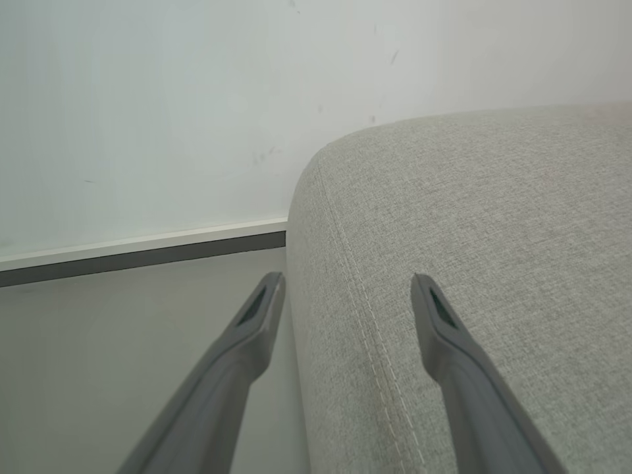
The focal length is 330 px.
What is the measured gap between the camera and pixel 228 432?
6.9 centimetres

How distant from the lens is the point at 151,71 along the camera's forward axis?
479 millimetres

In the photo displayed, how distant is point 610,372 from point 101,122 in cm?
62.5

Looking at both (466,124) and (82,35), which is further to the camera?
(82,35)

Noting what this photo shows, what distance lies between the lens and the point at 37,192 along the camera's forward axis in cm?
56.0

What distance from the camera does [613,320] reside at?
0.367 feet

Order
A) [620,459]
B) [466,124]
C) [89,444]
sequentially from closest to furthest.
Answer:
[620,459] → [466,124] → [89,444]

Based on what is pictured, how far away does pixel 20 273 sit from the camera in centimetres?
64.6

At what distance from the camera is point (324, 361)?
0.177 m

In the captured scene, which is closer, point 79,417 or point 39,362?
point 79,417

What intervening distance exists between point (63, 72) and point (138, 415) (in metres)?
0.475

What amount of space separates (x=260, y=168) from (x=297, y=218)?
0.319m

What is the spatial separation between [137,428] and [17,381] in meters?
0.228

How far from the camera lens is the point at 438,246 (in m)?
0.170

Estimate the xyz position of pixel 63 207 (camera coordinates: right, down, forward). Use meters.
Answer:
(-0.423, -0.049, 0.582)

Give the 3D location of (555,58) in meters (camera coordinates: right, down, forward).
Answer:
(0.405, -0.307, 0.513)

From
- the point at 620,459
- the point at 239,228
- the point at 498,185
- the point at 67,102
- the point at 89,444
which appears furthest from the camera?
the point at 239,228

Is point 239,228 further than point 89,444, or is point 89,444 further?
point 239,228

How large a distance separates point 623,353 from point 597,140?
18.4 centimetres

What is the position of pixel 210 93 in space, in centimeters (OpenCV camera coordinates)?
(-15.2, -20.9, 50.5)

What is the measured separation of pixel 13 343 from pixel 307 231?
605 mm

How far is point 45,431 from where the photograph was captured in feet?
1.438

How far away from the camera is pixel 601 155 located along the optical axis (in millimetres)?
196
